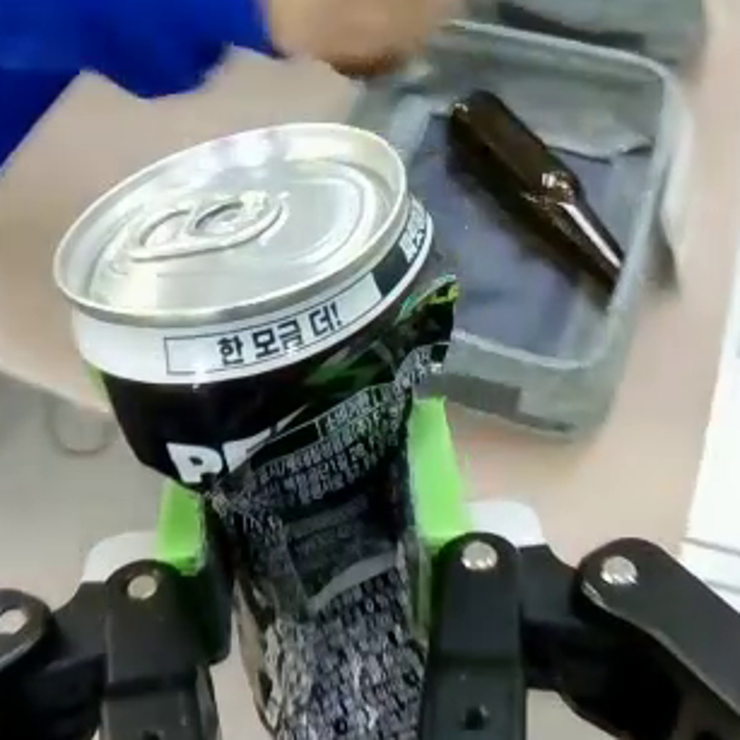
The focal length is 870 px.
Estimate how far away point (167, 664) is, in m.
0.091
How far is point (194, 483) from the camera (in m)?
0.115
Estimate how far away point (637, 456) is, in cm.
50.0
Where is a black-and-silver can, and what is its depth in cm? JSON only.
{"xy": [259, 288], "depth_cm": 10.6}
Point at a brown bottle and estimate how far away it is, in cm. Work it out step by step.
Pixel: (517, 167)
Opposite edges: (512, 218), (565, 165)
Apparent size = √((565 − 512)² + (218 − 165)²) = 75 px
Physical size ≈ 5.4 cm
Distance = focal length × physical size ÷ apparent size = 870 × 5.4 ÷ 75 = 62.6 cm
